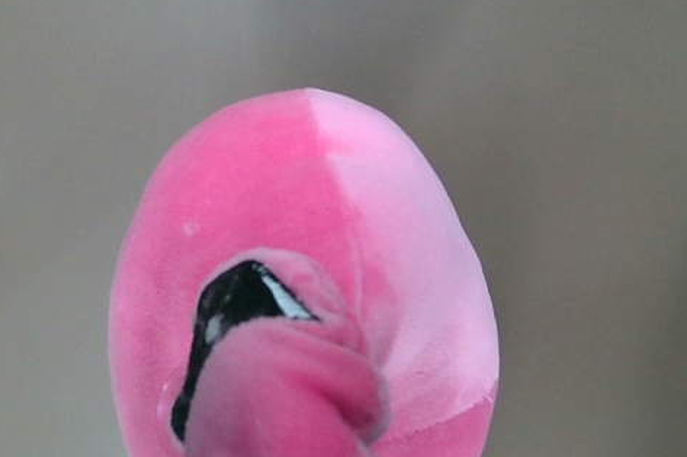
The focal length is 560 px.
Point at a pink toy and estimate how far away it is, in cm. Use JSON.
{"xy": [330, 377], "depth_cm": 12.3}
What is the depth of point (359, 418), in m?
0.123
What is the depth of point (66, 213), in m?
0.461
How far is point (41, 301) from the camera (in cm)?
48.4
